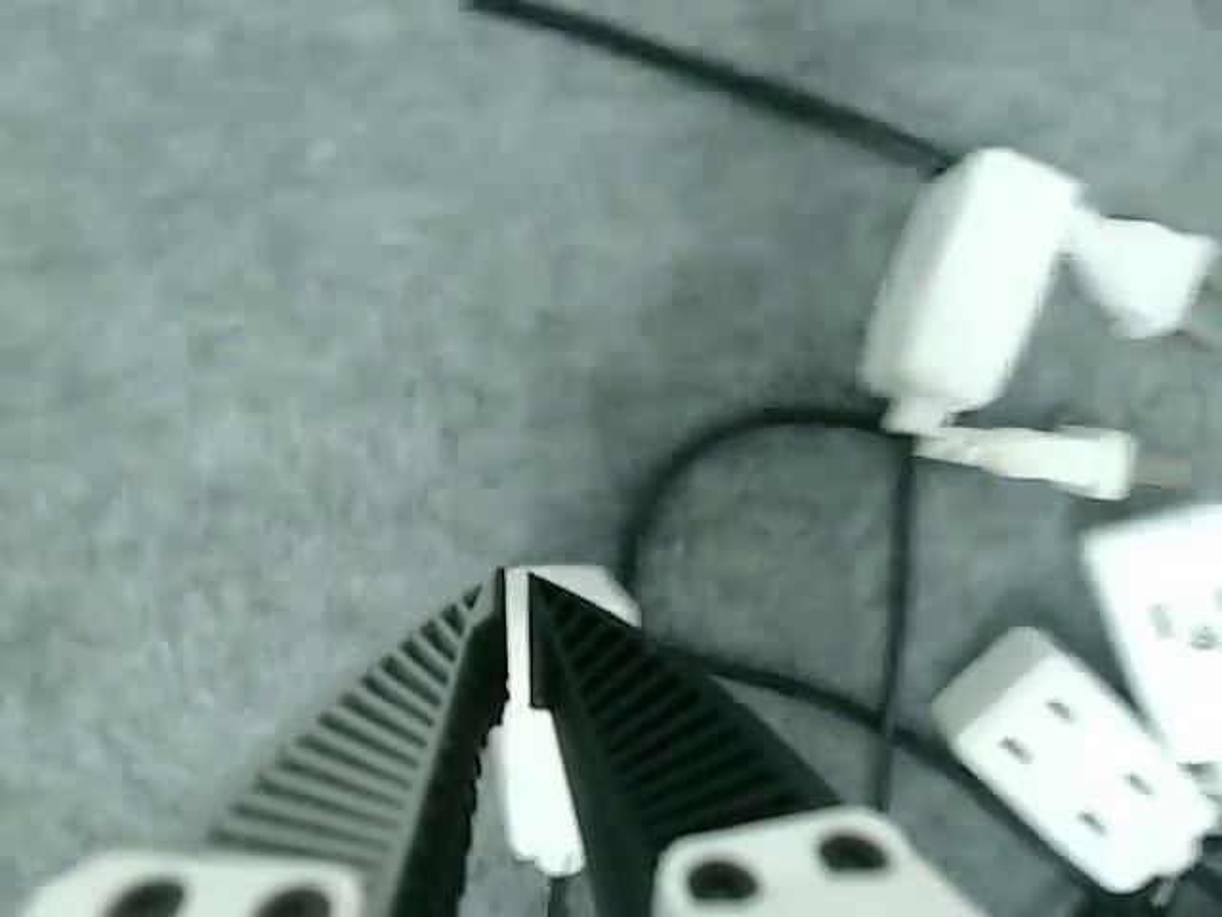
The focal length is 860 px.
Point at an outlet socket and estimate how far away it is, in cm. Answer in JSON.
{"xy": [1066, 757], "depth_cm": 17.4}
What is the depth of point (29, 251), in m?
0.173
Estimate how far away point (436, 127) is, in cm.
18.4
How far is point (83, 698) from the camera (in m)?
0.171
